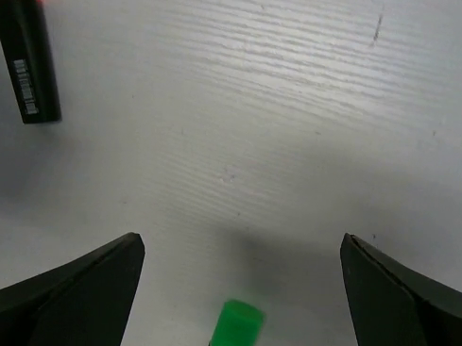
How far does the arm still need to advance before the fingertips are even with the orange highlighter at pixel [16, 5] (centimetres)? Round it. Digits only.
14
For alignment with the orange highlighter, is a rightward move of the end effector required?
no
